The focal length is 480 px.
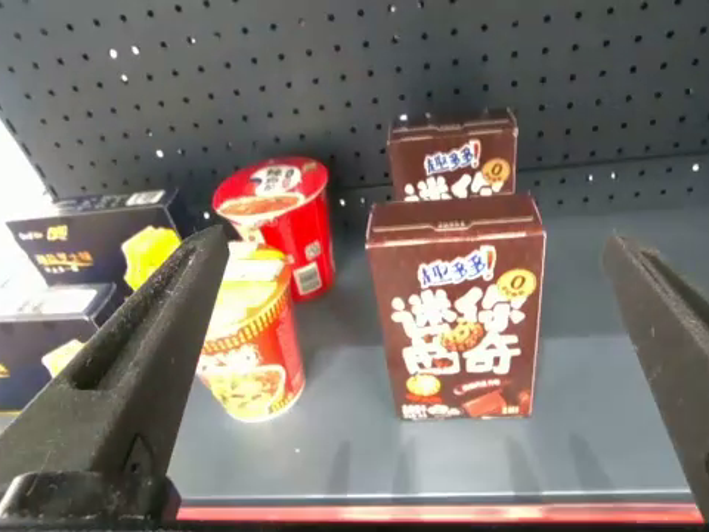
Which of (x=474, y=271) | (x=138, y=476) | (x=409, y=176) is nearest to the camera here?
(x=138, y=476)

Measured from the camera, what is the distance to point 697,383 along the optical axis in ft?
0.275

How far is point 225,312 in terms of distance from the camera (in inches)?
11.77

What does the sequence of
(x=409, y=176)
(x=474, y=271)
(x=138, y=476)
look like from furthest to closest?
(x=409, y=176), (x=474, y=271), (x=138, y=476)

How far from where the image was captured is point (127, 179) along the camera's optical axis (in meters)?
0.502

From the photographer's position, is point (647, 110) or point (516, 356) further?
point (647, 110)

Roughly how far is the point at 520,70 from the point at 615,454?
30.4 cm

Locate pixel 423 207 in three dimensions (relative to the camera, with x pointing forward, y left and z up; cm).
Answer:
(26.8, -3.9, 3.1)

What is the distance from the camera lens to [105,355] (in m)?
0.086

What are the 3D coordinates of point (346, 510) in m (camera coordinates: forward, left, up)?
(0.297, 0.004, -0.148)

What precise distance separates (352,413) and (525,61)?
31.4 centimetres

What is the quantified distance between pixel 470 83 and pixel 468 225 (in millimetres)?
224

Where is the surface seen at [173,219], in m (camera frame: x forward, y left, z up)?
(0.429, 0.152, 0.039)

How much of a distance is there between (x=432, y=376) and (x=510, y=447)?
6.9cm

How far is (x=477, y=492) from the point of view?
288 millimetres

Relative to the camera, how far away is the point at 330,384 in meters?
0.371

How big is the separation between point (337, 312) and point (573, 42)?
0.971 ft

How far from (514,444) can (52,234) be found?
1.374 feet

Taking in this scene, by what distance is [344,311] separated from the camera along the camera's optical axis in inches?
17.04

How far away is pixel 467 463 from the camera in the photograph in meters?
0.304

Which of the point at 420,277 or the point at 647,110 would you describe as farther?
the point at 647,110

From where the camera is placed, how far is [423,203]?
273 mm

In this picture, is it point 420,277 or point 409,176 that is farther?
point 409,176
